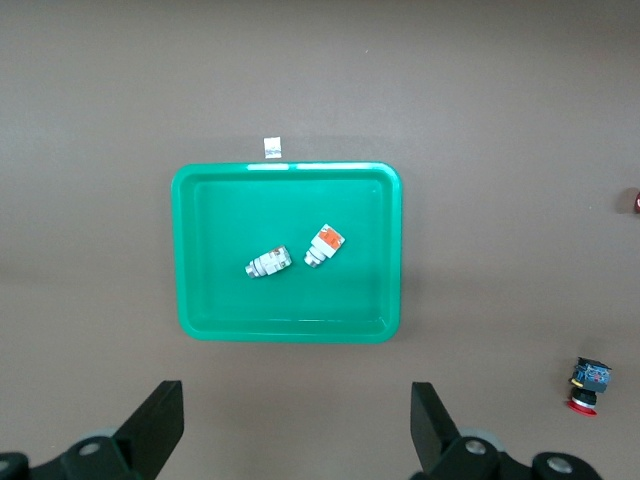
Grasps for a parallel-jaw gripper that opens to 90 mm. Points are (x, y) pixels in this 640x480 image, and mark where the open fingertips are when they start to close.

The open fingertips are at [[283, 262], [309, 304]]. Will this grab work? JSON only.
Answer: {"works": false, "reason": "finger_hits_object"}

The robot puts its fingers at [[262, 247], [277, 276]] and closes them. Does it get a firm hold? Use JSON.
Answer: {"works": true}

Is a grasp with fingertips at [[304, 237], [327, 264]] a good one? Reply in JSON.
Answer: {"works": true}

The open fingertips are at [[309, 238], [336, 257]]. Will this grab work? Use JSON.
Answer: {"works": true}

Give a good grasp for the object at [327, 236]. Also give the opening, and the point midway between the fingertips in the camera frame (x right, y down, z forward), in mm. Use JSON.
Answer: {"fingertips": [[308, 235], [337, 258]], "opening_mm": 57, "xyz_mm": [0, 4, 580]}

